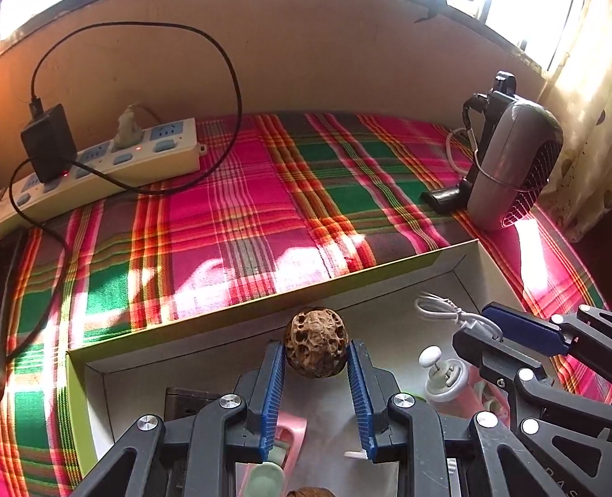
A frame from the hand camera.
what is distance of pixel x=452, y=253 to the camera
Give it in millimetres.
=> Depth: 154 millimetres.
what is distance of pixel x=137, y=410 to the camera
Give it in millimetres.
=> Depth: 101 millimetres.
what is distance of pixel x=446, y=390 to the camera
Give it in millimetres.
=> Depth: 111 millimetres.
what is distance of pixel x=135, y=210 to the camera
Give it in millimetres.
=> Depth: 192 millimetres.
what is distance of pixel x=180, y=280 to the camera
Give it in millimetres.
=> Depth: 154 millimetres.
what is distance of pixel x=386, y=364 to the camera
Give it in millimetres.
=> Depth: 134 millimetres.
